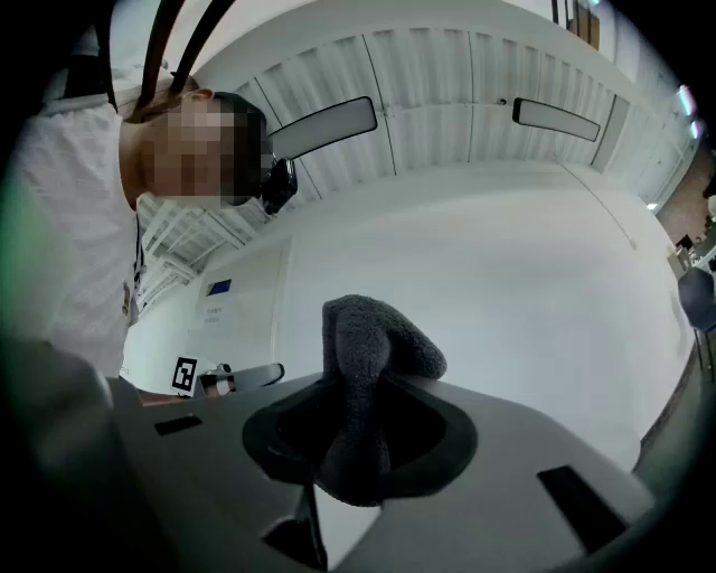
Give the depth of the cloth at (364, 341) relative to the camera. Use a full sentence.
From the lens, the cloth at (364, 341) is about 94 mm away.
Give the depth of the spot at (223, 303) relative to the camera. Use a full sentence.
From the lens, the spot at (223, 303) is about 1058 mm away.
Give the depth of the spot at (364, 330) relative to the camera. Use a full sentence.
From the lens, the spot at (364, 330) is about 96 mm away.
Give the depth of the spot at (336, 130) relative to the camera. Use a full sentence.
From the lens, the spot at (336, 130) is about 741 mm away.
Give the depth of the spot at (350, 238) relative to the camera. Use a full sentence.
From the lens, the spot at (350, 238) is about 1071 mm away.
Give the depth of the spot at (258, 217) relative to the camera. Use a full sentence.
From the lens, the spot at (258, 217) is about 1452 mm away.
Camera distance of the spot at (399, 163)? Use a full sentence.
Looking through the camera, the spot at (399, 163) is about 1239 mm away.
